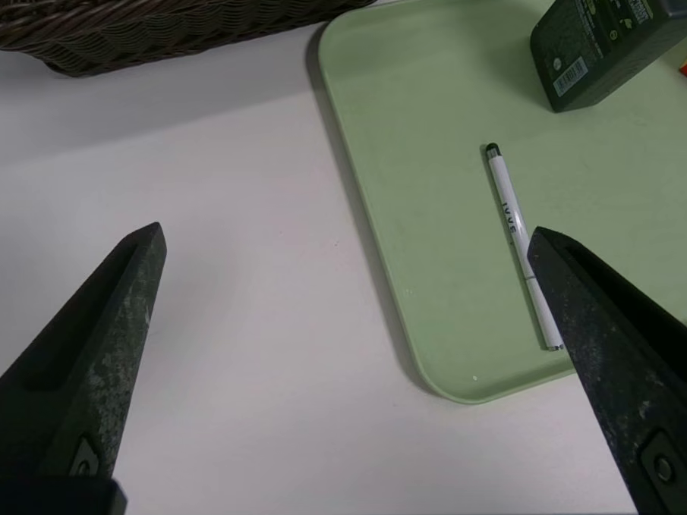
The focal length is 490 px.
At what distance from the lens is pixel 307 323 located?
300 millimetres

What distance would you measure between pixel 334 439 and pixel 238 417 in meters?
0.06

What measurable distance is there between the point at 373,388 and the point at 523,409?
0.305 feet

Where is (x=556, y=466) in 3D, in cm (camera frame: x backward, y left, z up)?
(-30.2, -12.7, -12.5)

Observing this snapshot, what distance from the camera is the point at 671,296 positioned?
33.3cm

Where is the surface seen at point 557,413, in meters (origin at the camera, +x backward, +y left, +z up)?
(-0.308, -0.131, -0.096)

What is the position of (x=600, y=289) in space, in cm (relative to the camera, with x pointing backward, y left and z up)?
(-10.2, -5.1, -0.6)

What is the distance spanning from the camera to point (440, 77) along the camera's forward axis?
34.6cm

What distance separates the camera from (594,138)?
0.35m

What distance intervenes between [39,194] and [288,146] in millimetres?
162

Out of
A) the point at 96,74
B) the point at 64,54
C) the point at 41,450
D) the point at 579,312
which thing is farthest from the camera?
the point at 96,74

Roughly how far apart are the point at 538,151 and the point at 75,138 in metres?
0.31

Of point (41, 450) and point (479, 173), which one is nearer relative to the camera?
point (41, 450)

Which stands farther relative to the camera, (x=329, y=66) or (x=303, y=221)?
(x=329, y=66)

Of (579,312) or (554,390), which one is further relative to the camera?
(554,390)

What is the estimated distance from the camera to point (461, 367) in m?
0.30

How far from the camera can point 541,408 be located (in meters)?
0.31

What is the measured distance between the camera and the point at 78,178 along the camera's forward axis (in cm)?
30.0

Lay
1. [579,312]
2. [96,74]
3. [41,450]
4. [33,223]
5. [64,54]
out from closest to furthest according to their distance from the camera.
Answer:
1. [41,450]
2. [579,312]
3. [64,54]
4. [33,223]
5. [96,74]

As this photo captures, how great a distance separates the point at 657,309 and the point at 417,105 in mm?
272

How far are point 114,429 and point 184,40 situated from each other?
0.29 m

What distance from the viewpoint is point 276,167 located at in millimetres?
318

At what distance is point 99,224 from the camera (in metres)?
0.30
